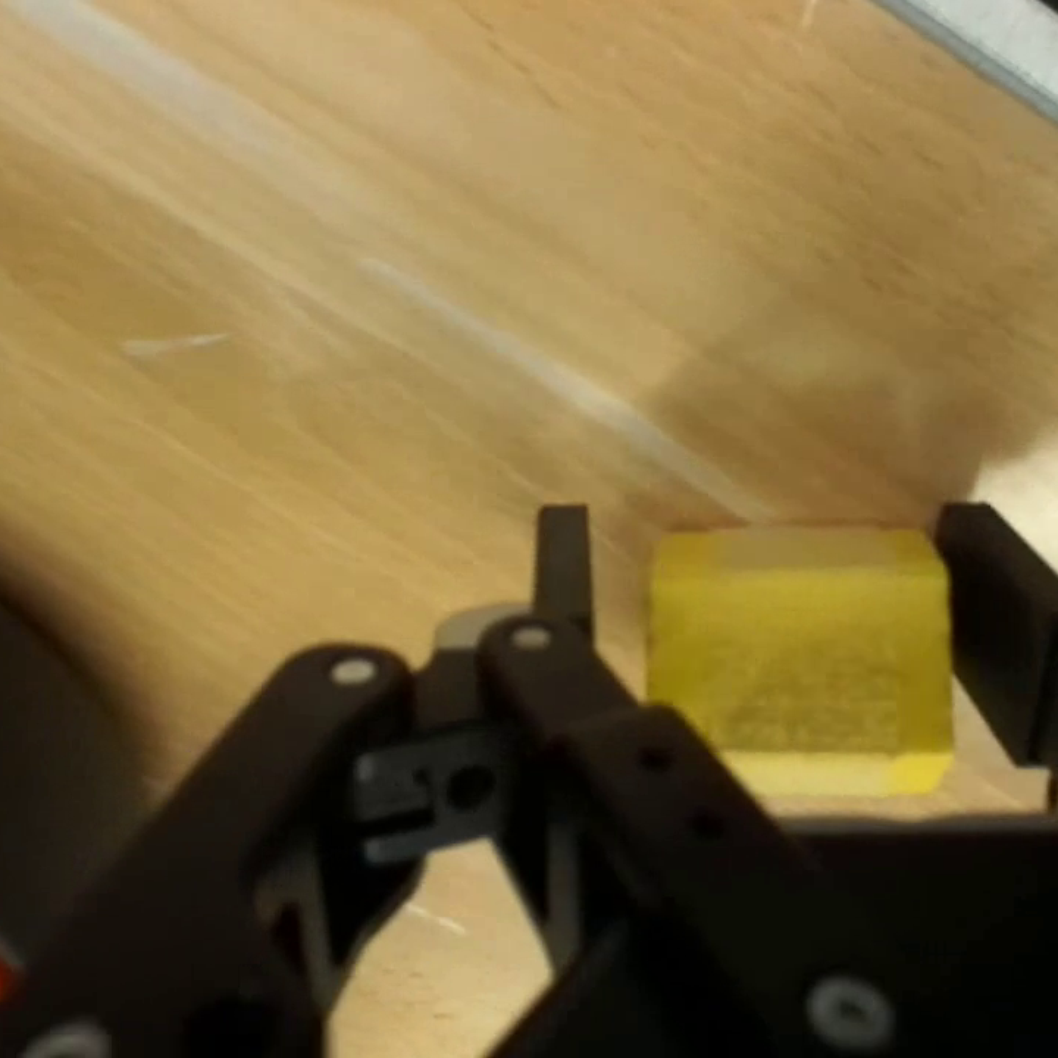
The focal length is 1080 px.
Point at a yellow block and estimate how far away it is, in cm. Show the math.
Pixel: (797, 612)
Edge pixels: (648, 663), (949, 659)
Apparent size = √((949 − 648)² + (663 − 659)²) = 301 px
Physical size ≈ 3.9 cm
Distance from the camera = focal length × physical size / apparent size = 1080 × 3.9 / 301 = 14.0 cm
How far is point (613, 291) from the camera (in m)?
0.152
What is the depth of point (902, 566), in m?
0.142
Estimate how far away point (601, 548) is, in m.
0.175
